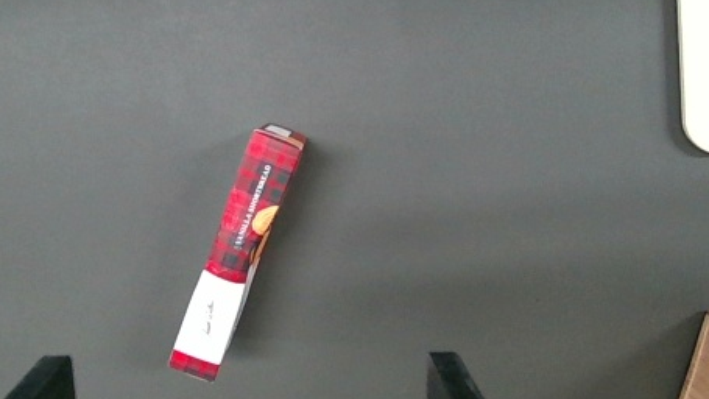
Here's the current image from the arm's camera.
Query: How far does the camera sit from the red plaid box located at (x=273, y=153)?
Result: Looks like 0.483 meters.
